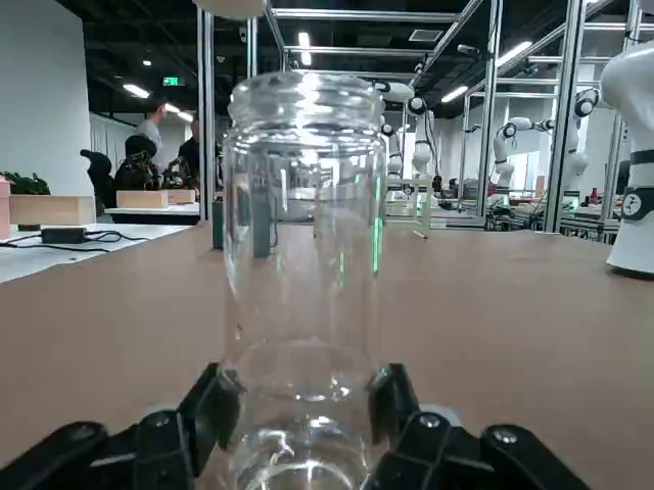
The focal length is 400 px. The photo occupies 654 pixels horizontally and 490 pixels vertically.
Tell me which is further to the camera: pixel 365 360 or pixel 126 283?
pixel 126 283

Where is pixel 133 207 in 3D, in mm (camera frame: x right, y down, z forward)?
(-1057, -233, 2135)

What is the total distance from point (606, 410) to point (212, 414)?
253 mm

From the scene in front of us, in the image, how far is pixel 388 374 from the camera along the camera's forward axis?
0.435ft

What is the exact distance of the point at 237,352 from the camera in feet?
0.371

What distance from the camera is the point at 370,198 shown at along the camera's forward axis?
0.352 ft

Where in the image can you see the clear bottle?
(301, 265)

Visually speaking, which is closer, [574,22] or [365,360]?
[365,360]

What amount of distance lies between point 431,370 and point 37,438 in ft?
0.823

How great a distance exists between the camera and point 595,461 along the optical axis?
0.663ft

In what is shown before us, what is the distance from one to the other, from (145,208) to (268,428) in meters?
2.139

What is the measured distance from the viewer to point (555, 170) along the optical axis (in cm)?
138.8

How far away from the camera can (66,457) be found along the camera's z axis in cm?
9.0

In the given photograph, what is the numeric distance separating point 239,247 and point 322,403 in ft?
0.164

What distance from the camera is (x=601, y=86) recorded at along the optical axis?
693mm

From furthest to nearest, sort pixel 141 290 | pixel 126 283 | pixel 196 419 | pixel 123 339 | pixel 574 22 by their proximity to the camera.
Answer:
pixel 574 22, pixel 126 283, pixel 141 290, pixel 123 339, pixel 196 419

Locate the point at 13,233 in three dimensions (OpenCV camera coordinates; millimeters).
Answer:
(-827, -46, 1031)

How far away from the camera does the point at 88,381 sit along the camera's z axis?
10.63 inches
